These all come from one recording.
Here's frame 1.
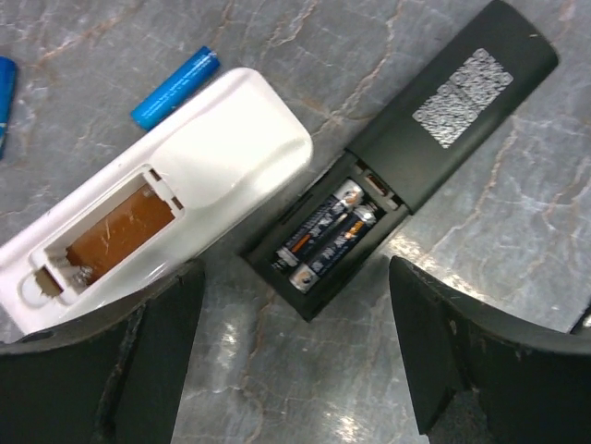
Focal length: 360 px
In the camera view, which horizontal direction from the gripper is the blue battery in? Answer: left
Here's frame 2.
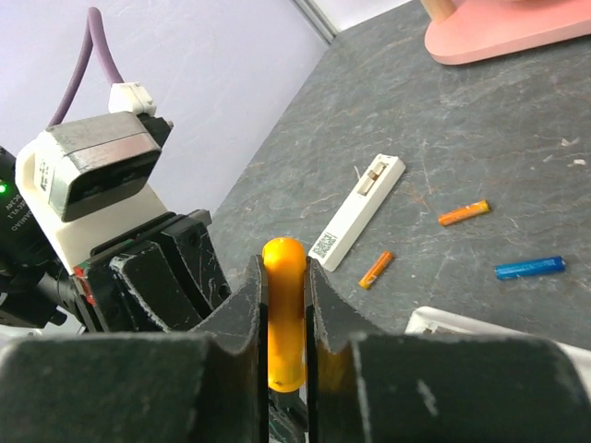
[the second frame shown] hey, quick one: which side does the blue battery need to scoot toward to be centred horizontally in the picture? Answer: left
